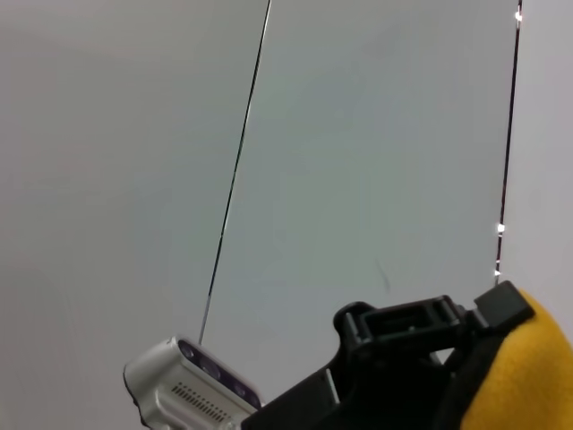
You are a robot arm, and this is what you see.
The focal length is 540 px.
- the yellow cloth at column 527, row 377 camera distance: 204 millimeters
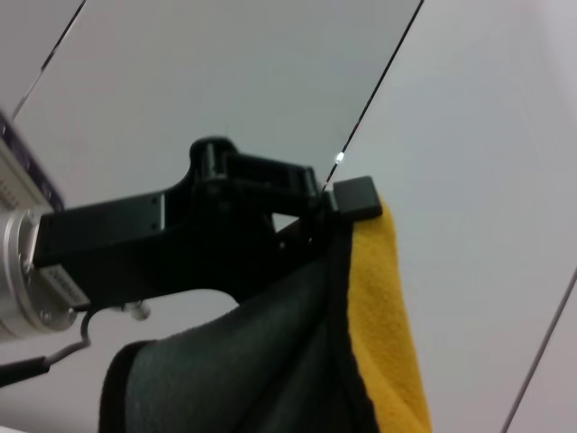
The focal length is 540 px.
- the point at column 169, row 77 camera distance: 634 millimeters
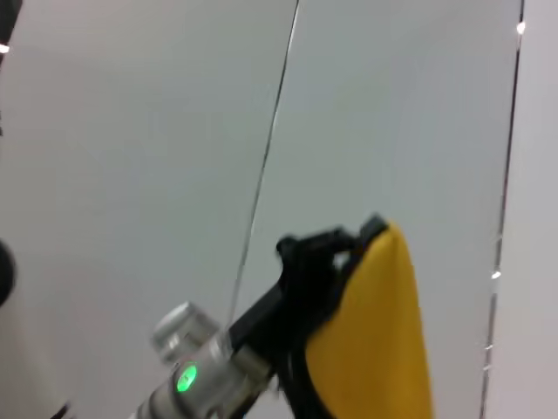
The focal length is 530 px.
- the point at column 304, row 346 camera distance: 373 millimeters
